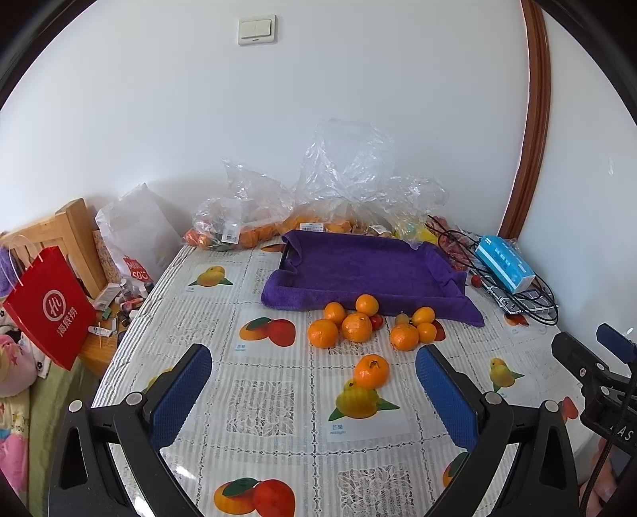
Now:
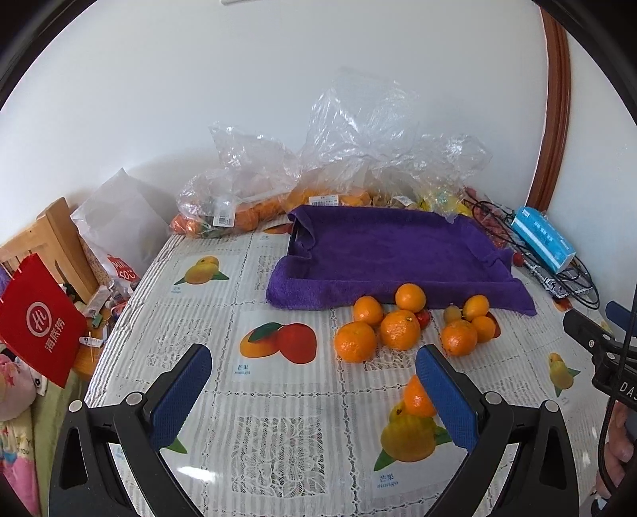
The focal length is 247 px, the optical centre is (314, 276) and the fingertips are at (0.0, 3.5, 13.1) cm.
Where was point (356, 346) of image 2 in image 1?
[322, 335]
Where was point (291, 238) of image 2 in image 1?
[283, 255]
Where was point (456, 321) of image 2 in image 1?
[401, 324]
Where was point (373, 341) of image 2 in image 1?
[336, 333]
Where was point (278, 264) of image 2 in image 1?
[271, 275]
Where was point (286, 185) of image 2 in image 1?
[281, 215]
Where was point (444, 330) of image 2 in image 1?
[392, 331]
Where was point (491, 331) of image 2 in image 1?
[433, 334]
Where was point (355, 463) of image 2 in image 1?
[315, 414]
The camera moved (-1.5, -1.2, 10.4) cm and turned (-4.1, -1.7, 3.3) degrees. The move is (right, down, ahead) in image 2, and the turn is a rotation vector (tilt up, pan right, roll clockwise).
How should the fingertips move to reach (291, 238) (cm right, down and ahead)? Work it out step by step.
Match in image 1: (283, 255)
Lens distortion: small
Without the rotation = (283, 255) rotated by (4.1, 1.7, -3.3) degrees = (289, 239)
Disparity in x = 289 − 291 = -2 px, too small to triangulate
Depth ≈ 34.8 cm
Right of the camera ≈ -3.3 cm
Down from the camera ≈ -5.5 cm
From the fingertips = (right, down, depth) − fingertips = (-3.3, -5.5, 34.8) − (0.0, 3.5, 13.1) = (-3.3, -9.0, 21.7) cm
Would closing now pinch that exact spot? no
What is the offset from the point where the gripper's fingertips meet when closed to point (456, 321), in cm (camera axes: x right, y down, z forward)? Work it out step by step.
Match in image 1: (401, 324)
Lens distortion: too large to triangulate
Depth ≈ 23.6 cm
Right of the camera ≈ 15.6 cm
Down from the camera ≈ 4.9 cm
From the fingertips = (right, down, depth) − fingertips = (15.6, 4.9, 23.6) − (0.0, 3.5, 13.1) = (15.6, 1.4, 10.5) cm
Would closing now pinch that exact spot? no
